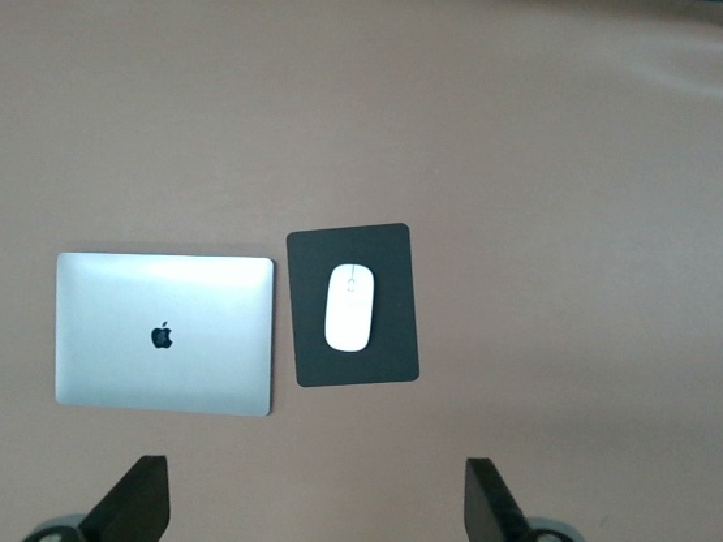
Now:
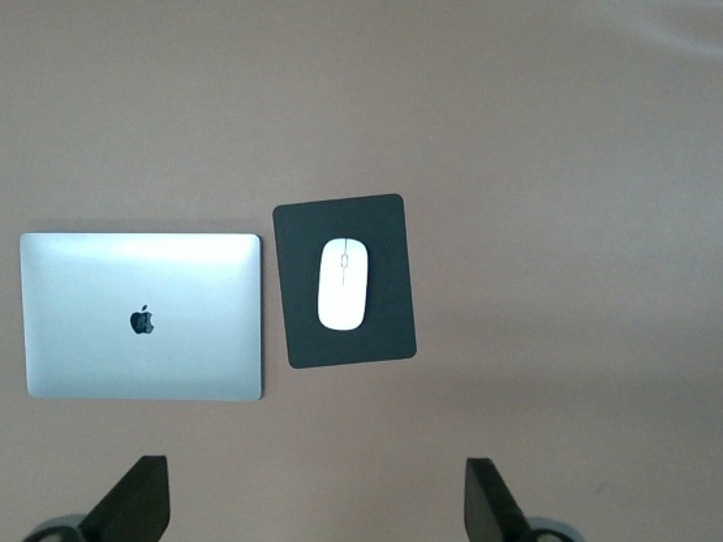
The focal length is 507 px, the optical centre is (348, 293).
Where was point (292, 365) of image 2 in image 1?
[300, 383]
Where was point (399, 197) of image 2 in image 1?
[405, 226]
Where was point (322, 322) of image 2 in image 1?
[329, 343]
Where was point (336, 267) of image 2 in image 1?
[343, 291]
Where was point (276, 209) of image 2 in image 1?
[290, 235]
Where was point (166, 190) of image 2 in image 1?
[189, 216]
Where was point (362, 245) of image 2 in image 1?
[369, 271]
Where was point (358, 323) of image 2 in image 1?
[364, 346]
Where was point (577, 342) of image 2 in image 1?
[579, 371]
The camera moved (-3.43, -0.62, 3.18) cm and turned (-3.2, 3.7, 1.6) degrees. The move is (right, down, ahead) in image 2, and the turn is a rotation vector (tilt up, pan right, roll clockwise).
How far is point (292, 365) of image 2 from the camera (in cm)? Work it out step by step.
Match in image 1: (300, 383)
Lens distortion: small
Corrected for the turn = (300, 383) rotated by (3.2, -3.7, -1.6) degrees = (269, 356)
Shift in x = 269 − 292 = -23 px
Pixels from centre = 269 − 348 = -79 px
Depth = (focal length × move right − pixels from centre × move ahead) ÷ shift = (507 × (-3.43) − (-79) × 3.18) ÷ (-23) = (-1739.01 − (-251.22)) ÷ (-23) = -1487.79 ÷ (-23) = 64.7 cm
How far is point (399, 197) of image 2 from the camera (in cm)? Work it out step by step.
Match in image 1: (405, 226)
Lens distortion: small
Corrected for the turn = (405, 226) rotated by (3.2, -3.7, -1.6) degrees = (370, 196)
Shift in x = 370 − 399 = -29 px
Pixels from centre = 370 − 348 = 22 px
Depth = (focal length × move right − pixels from centre × move ahead) ÷ shift = (507 × (-3.43) − 22 × 3.18) ÷ (-29) = (-1739.01 − 69.96) ÷ (-29) = -1808.97 ÷ (-29) = 62.4 cm
